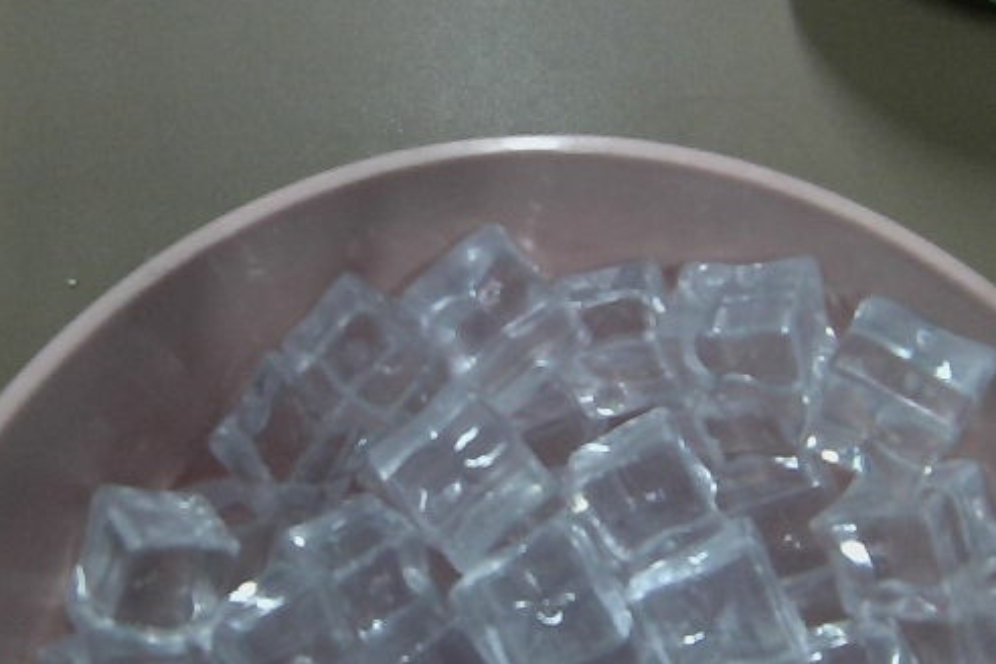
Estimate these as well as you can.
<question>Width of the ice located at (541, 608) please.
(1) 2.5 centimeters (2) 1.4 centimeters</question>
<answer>(1) 2.5 centimeters</answer>
